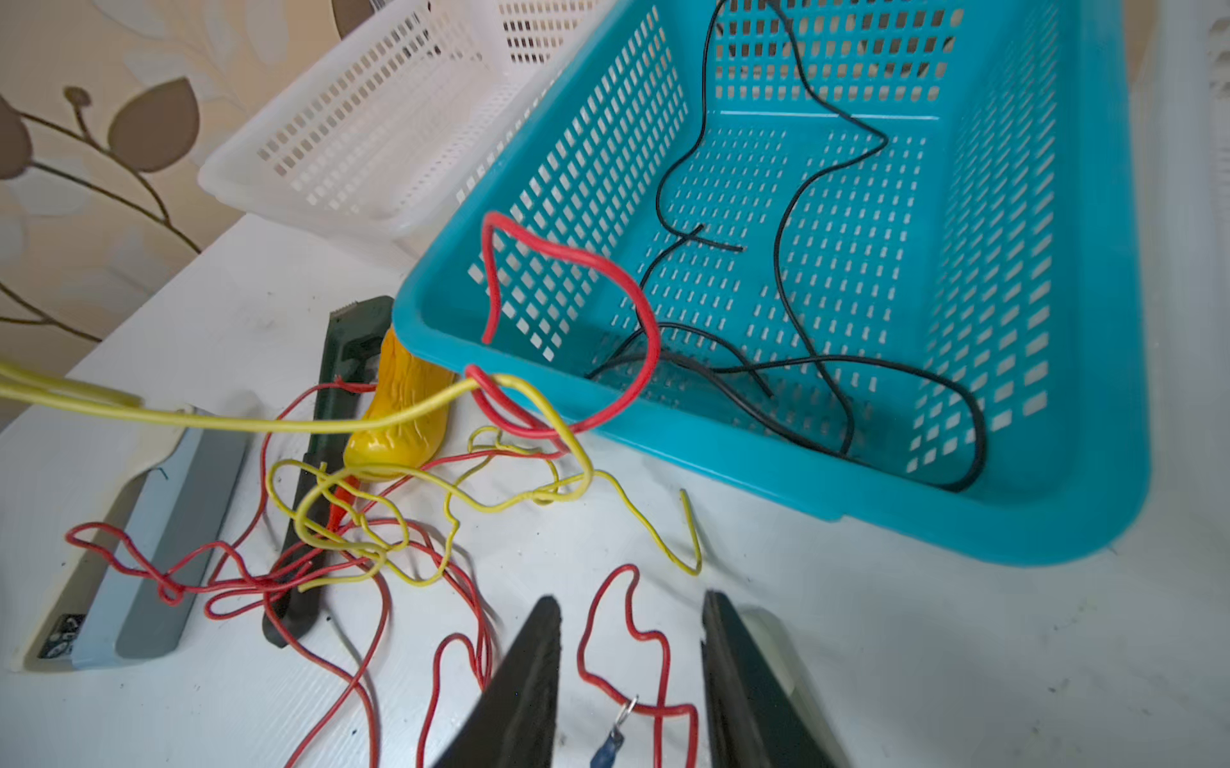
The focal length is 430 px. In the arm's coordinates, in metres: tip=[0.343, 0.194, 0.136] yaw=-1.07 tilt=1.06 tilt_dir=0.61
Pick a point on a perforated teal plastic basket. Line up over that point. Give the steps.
Perforated teal plastic basket: at (799, 493)
Going straight down, the gripper lands at: (682, 646)
Offset right in the picture ≈ 0.045 m
Offset up in the picture ≈ 0.030 m
Picture right, in the arm's axes = (cos(yaw), sin(yaw)) = (cos(-1.07), sin(-1.07)) = (0.480, -0.877)
Picture up, in the arm's axes = (-sin(yaw), cos(yaw)) = (0.877, 0.480)
Move = offset right * picture right + offset up * picture up = 0.045 * (0.480, -0.877) + 0.030 * (0.877, 0.480) = (0.048, -0.025) m
New position = tip + move = (0.343, 0.194) + (0.048, -0.025) = (0.391, 0.169) m
Length of the move = sqrt(0.048^2 + (-0.025)^2) = 0.054 m
Lined up before moving (within 0.02 m)? 0.054 >= 0.02, so no
